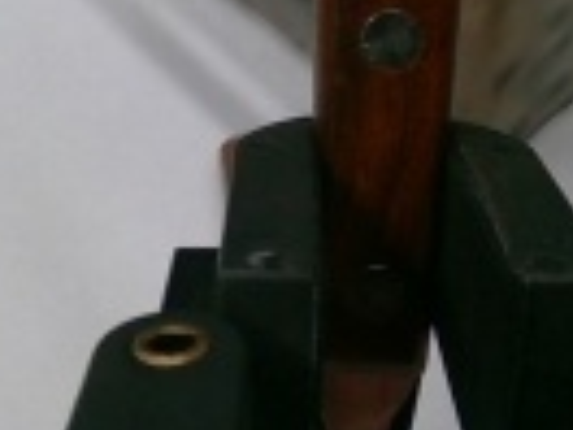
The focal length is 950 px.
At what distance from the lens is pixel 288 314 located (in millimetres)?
69

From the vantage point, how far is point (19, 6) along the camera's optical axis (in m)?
0.276

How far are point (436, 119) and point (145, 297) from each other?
5.92 inches

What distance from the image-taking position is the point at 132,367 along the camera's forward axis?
6.5 centimetres

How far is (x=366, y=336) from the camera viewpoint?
9.0cm

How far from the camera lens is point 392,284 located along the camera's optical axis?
8.7 centimetres

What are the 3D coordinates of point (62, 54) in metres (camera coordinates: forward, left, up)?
(0.264, 0.063, 0.046)

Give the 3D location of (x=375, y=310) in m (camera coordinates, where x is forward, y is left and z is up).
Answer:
(0.088, -0.008, -0.009)

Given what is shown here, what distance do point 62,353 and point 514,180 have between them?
0.159 meters

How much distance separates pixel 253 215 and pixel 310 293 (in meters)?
0.011

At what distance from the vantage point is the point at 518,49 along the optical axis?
0.622 feet

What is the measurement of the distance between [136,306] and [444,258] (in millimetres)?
145

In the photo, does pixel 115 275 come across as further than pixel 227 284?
Yes

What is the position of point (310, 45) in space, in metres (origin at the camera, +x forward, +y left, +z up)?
(0.239, -0.006, 0.043)

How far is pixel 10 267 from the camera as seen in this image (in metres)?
0.233

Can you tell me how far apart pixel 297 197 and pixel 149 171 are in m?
0.165

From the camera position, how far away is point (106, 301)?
0.223 metres

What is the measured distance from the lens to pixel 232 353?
6.5 cm

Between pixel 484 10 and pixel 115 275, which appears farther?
pixel 115 275

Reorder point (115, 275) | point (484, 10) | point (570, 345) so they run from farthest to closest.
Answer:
point (115, 275) > point (484, 10) > point (570, 345)

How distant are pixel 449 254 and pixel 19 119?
193 mm

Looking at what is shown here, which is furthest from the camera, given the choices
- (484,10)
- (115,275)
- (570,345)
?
(115,275)

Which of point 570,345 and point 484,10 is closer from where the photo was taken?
point 570,345
